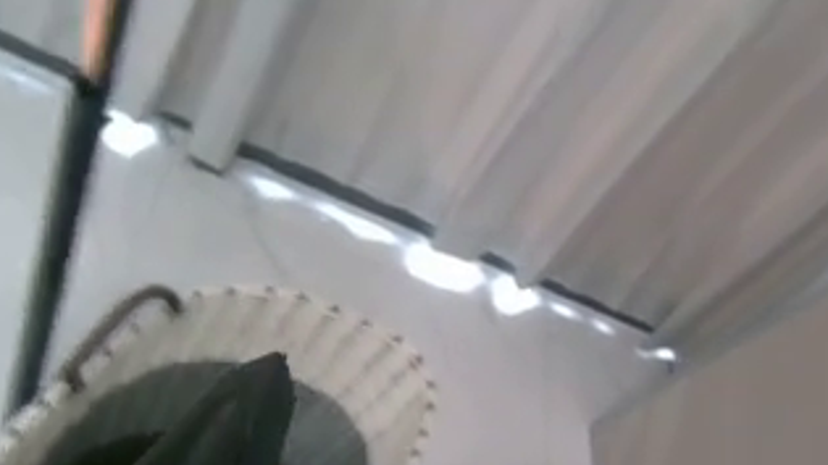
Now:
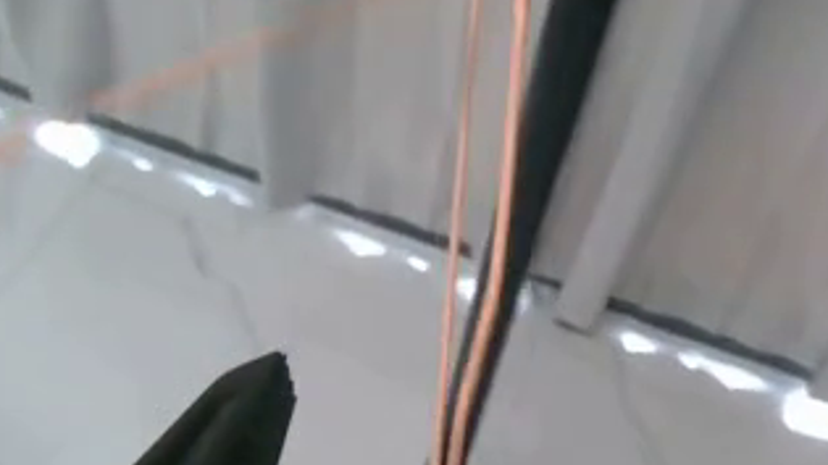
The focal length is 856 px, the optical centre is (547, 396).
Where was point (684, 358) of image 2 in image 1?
[317, 208]
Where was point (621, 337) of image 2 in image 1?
[254, 182]
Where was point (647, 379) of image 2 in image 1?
[282, 225]
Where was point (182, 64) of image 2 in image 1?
out of view
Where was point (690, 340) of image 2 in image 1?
[320, 191]
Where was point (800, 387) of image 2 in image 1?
[422, 241]
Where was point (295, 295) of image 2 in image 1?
out of view
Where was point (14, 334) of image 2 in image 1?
out of view
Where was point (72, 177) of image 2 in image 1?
out of view
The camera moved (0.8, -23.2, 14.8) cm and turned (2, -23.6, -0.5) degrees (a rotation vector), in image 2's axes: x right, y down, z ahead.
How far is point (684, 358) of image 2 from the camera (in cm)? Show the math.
In image 1: (317, 208)
Lens distortion: small
Without the rotation = (317, 208) rotated by (-2, 23.6, 0.5) degrees = (678, 243)
Shift in y = 243 - 358 = -115 px
Pixels from centre = 243 - 396 = -153 px
Depth = (focal length × move down - pixels from centre × move ahead) / shift = (856 × (-23.2) - (-153) × 14.8) / (-115) = (-19859.2 - (-2264.4)) / (-115) = -17594.8 / (-115) = 153.0 cm
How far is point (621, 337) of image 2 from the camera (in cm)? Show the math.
In image 1: (254, 182)
Lens distortion: small
Without the rotation = (254, 182) rotated by (-2, 23.6, 0.5) degrees = (620, 223)
Shift in y = 223 - 337 = -114 px
Pixels from centre = 223 - 396 = -173 px
Depth = (focal length × move down - pixels from centre × move ahead) / shift = (856 × (-23.2) - (-173) × 14.8) / (-114) = (-19859.2 - (-2560.4)) / (-114) = -17298.8 / (-114) = 151.7 cm
